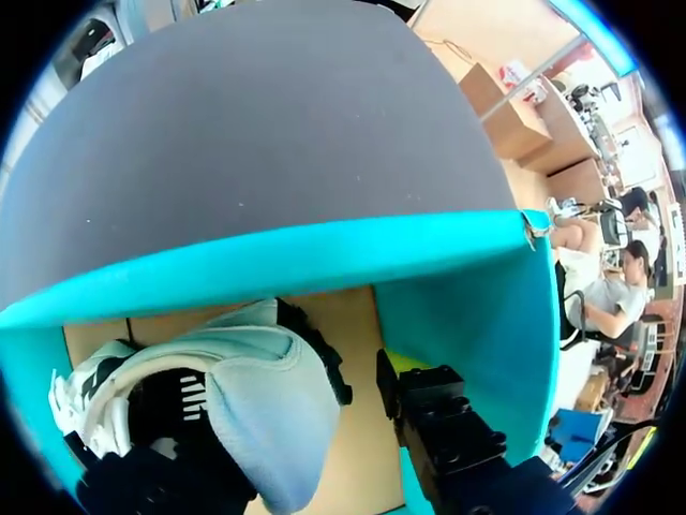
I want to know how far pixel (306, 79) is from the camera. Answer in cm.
Roughly 19.2 cm.
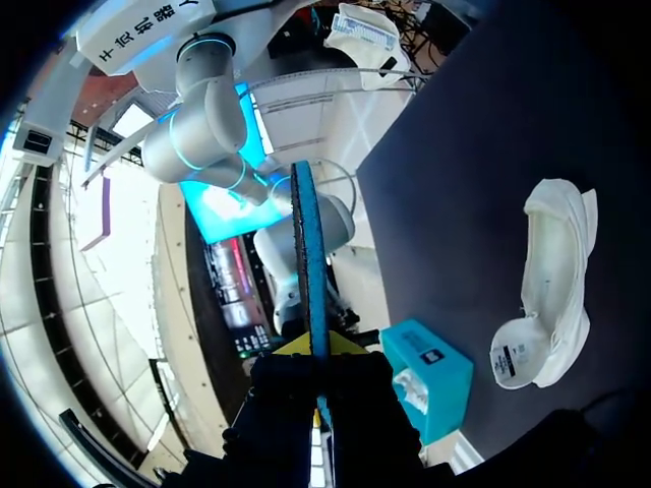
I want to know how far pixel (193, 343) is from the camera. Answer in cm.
Roughly 454.0 cm.
